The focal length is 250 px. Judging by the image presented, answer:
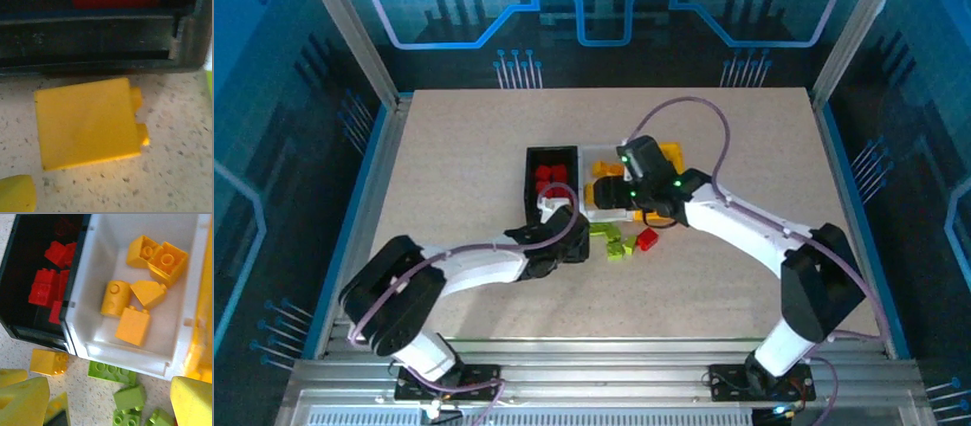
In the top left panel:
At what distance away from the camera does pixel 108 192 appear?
0.409ft

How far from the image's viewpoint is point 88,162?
9.6 centimetres

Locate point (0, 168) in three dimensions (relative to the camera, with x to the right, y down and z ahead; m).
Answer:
(-0.052, 0.031, 0.127)

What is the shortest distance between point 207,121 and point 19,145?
3.86 inches

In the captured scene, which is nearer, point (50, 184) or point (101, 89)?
point (101, 89)

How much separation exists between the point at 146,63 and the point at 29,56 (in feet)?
0.154

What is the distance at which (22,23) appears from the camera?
9.3 cm

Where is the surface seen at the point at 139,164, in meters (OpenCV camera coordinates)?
(0.017, 0.030, 0.126)

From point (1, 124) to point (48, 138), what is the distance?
4.5cm

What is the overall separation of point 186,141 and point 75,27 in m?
0.079

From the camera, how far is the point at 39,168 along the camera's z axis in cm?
12.7

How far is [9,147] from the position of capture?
12.9 cm

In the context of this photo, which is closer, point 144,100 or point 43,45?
point 43,45

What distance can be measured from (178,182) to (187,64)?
0.061 metres

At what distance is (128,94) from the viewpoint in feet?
0.327

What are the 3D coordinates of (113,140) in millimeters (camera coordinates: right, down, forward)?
(3, 13, 97)

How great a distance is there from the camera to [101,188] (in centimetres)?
12.5

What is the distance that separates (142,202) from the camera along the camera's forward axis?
0.124 m

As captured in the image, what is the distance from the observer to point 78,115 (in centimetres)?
9.9

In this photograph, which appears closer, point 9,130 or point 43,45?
point 43,45

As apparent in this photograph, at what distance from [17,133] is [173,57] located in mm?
85
